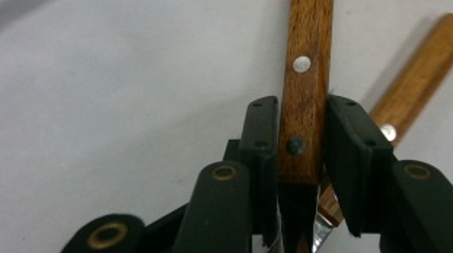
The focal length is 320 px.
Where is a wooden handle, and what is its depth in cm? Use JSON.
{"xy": [308, 54], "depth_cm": 9.1}
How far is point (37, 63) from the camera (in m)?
0.102
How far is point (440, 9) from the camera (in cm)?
13.8
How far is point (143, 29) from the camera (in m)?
0.111
